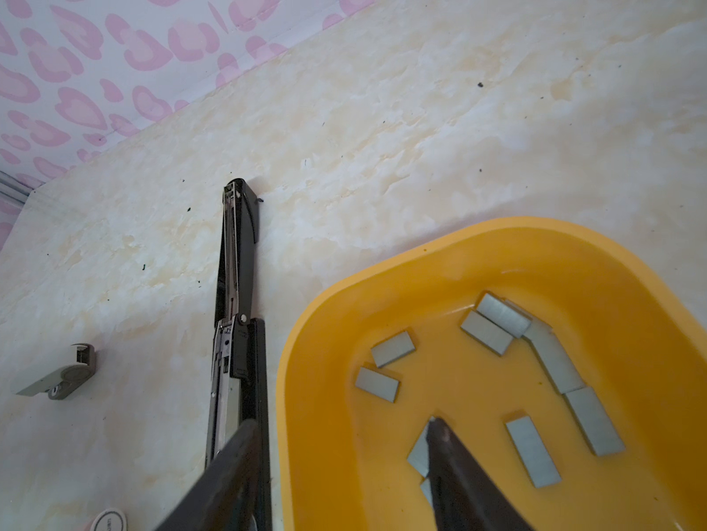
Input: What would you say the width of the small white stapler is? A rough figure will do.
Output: 4 centimeters.
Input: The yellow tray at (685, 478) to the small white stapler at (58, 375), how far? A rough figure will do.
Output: 45 centimeters.
